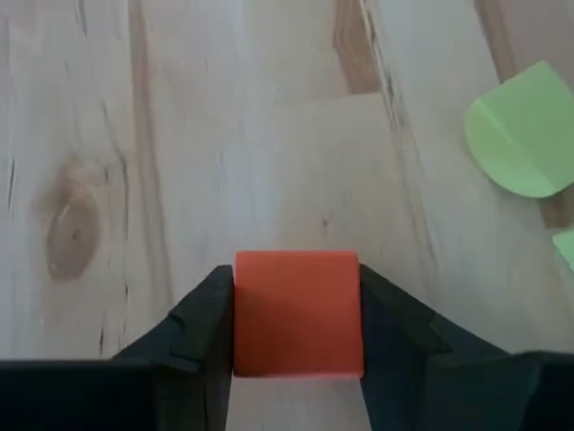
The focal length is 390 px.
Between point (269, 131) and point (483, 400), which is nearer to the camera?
point (483, 400)

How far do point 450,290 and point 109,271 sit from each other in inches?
4.20

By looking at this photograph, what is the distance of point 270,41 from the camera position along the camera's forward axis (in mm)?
141

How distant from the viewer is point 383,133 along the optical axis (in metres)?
0.136

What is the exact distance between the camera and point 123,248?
119 mm

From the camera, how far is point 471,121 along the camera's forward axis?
0.424ft

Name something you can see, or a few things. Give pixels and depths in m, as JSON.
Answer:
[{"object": "orange block", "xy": [297, 314], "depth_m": 0.089}]

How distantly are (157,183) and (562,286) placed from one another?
0.438 feet

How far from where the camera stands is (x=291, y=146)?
0.433ft

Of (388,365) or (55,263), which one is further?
(55,263)

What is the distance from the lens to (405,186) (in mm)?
132

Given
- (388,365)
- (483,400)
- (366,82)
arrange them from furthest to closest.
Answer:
(366,82) > (388,365) > (483,400)

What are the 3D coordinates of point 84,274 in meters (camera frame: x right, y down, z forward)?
(-0.063, 0.018, 0.116)

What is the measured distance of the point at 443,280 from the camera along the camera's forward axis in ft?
0.410

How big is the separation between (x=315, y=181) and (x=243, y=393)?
0.227 ft

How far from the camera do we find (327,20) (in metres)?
0.145

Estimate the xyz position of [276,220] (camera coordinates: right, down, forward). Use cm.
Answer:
(-0.4, 0.2, 12.5)
